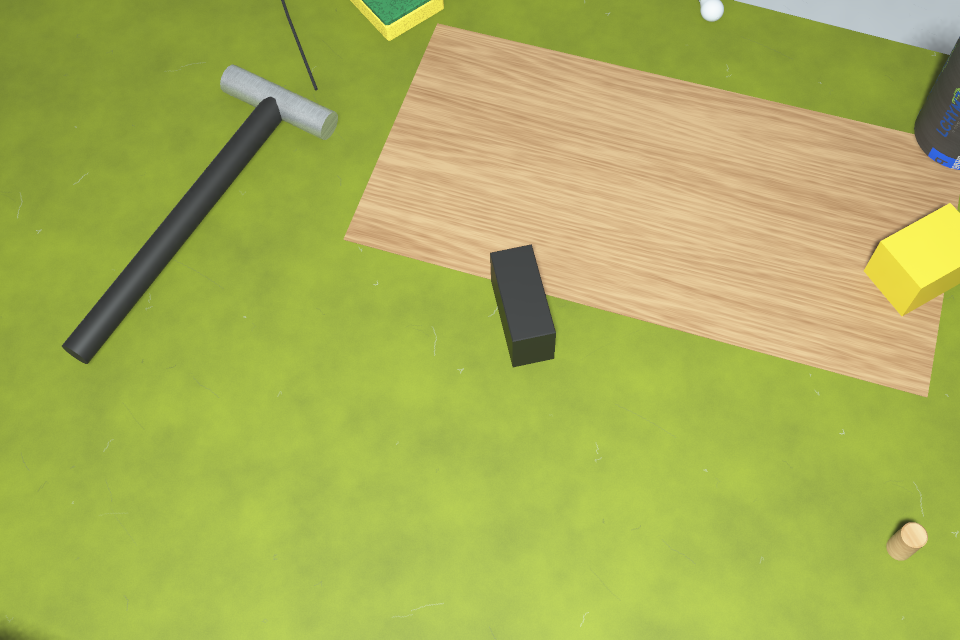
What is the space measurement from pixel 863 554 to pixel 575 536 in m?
0.211

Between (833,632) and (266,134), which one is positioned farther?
(266,134)

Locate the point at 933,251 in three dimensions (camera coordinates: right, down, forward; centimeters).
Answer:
(35.6, -5.4, 87.2)

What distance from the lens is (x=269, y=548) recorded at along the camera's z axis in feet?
2.728

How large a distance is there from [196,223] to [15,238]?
0.161 metres

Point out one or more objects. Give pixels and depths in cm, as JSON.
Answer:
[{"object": "block", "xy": [918, 260], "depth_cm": 86.9}, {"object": "hammer", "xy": [200, 199], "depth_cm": 94.4}]

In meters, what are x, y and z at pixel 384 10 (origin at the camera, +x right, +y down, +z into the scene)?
(-0.088, -0.286, 1.027)

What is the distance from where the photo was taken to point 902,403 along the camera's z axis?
2.849ft

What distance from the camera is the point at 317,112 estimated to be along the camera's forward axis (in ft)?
3.209

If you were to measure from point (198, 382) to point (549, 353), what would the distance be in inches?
11.14

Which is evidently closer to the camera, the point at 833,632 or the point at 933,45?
the point at 833,632

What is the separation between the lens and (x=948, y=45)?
182.3cm

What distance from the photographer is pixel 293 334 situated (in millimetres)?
911

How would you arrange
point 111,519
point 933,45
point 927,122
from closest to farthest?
1. point 111,519
2. point 927,122
3. point 933,45

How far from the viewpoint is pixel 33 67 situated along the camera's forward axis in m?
1.044

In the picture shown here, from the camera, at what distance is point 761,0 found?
1.877 m

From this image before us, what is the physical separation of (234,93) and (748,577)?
605 mm

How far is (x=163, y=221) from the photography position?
3.077 feet
